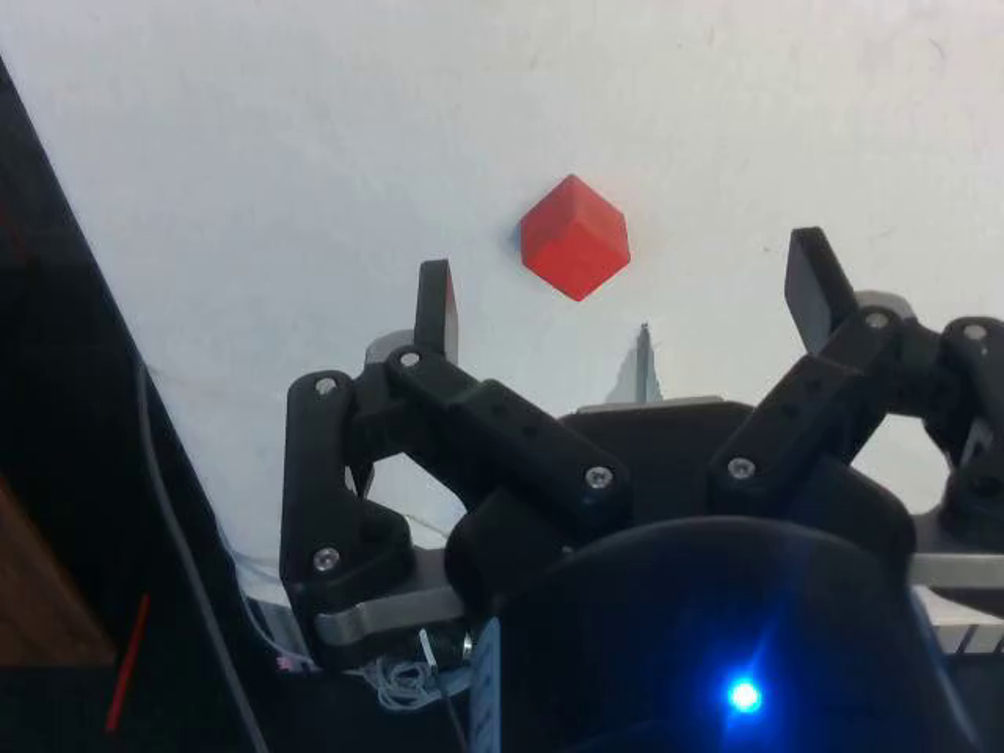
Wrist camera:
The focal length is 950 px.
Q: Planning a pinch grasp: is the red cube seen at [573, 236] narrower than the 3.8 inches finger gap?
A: yep
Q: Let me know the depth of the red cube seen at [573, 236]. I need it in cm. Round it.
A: Approximately 58 centimeters.
